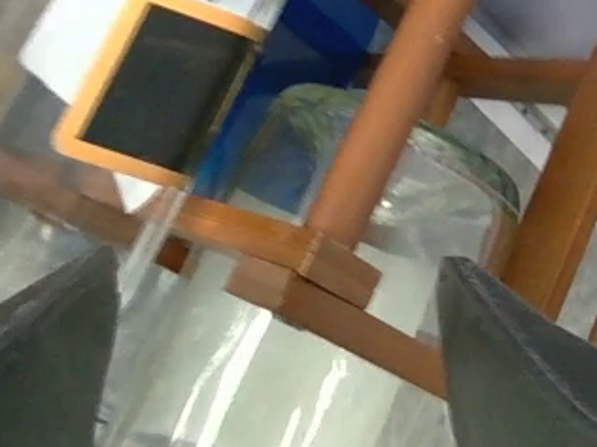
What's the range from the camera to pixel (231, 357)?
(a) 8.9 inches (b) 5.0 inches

a

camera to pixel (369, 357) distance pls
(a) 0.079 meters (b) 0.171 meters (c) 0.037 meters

b

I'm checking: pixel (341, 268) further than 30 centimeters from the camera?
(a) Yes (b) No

b

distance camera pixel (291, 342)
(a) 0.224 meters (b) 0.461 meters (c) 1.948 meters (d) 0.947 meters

a

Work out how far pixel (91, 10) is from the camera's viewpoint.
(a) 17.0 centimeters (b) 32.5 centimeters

a

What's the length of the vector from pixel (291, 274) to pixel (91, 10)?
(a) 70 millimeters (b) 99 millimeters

a

